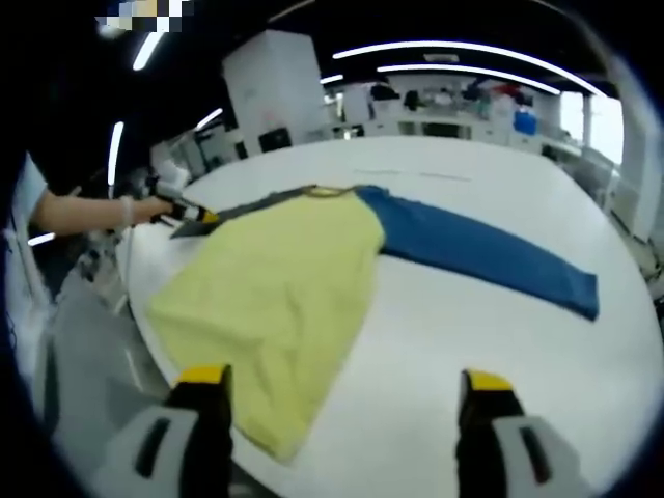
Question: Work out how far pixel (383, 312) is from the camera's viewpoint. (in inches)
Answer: Roughly 8 in

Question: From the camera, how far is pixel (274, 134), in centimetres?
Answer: Roughly 226 cm

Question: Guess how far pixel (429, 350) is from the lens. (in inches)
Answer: Roughly 6 in

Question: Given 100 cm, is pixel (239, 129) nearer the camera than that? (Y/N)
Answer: N

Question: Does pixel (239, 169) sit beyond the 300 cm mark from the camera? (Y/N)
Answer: N

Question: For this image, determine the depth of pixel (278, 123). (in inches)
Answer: Roughly 91 in

